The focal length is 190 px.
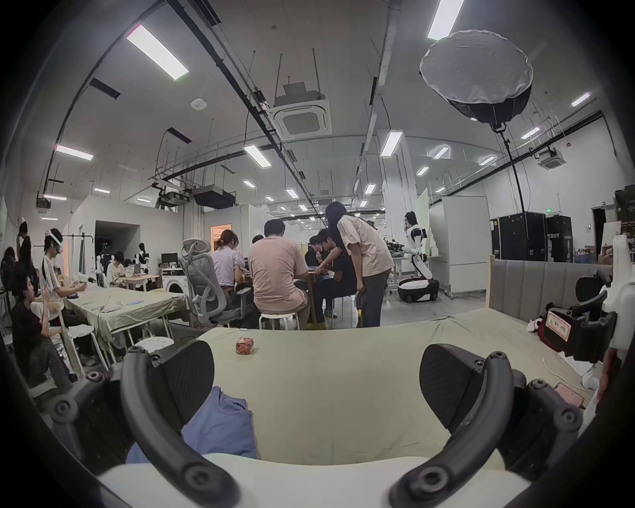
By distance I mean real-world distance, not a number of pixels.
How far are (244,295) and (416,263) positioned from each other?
2.70 metres

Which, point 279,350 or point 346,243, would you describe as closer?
point 279,350

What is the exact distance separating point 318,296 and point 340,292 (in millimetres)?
261

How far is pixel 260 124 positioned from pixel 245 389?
4.05 meters

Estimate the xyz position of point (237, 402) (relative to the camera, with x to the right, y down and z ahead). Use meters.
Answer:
(-0.270, 0.495, 0.466)

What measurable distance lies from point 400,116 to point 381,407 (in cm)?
553.5

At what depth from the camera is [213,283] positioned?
1484 mm

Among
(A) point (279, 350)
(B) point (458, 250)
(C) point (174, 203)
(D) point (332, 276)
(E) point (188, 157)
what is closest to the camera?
(A) point (279, 350)

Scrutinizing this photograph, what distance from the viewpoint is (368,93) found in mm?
3033

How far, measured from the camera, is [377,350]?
78.6cm

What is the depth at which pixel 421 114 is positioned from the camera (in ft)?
11.22

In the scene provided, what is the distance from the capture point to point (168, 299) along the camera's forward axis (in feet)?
5.08

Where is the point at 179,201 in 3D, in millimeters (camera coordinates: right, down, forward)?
(-4902, -1899, 5327)

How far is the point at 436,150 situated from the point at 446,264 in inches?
165.84

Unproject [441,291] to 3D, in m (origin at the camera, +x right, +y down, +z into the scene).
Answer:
(2.493, 0.744, 3.246)

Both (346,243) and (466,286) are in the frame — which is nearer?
(346,243)

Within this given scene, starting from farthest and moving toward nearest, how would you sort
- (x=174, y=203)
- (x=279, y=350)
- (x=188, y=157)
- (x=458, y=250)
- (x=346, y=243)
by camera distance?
1. (x=174, y=203)
2. (x=188, y=157)
3. (x=458, y=250)
4. (x=346, y=243)
5. (x=279, y=350)

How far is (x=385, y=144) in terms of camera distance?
12.751 feet

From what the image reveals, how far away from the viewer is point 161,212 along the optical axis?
4916mm

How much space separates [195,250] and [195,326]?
1123 millimetres

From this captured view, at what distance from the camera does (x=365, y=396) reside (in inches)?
19.61

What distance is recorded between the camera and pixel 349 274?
200.9 cm

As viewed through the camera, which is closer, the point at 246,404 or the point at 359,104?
the point at 246,404
